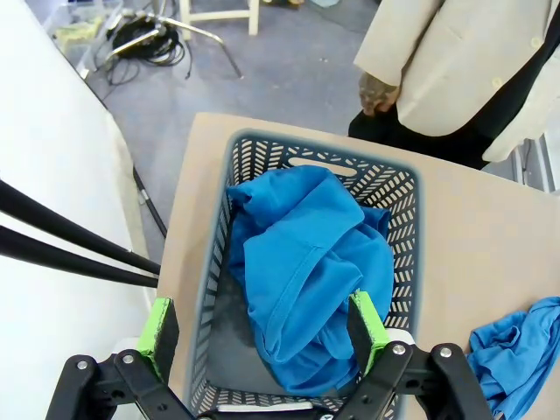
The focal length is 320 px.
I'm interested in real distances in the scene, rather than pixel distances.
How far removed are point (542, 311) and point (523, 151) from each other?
1853mm

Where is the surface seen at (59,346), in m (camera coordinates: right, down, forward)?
(-0.471, 0.284, 0.538)

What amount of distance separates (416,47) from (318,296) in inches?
20.80

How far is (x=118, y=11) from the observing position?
1.37 m

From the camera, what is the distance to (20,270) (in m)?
0.49

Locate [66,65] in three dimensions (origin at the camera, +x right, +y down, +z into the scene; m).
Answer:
(-0.787, -0.568, 0.917)

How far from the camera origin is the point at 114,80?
55.11 inches

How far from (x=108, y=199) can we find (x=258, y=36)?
1183mm

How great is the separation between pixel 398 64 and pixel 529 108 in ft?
0.96

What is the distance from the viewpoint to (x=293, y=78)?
1516mm

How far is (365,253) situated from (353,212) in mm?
45

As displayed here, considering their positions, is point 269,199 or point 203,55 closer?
point 269,199

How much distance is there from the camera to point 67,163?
82.7cm

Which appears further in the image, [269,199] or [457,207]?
[457,207]

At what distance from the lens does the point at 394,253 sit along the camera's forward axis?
14.25 inches

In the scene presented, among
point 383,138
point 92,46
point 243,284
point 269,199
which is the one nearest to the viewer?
point 269,199

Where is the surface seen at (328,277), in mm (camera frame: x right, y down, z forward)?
(48, 55, 275)

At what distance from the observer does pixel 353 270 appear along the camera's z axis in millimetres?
287

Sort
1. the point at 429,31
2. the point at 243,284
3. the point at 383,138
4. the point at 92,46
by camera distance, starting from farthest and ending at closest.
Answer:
the point at 92,46 > the point at 383,138 > the point at 429,31 > the point at 243,284

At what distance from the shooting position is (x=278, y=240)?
28.4 centimetres

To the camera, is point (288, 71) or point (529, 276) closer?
point (529, 276)

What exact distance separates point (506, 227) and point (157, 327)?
1.983 ft

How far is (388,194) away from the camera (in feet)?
1.27
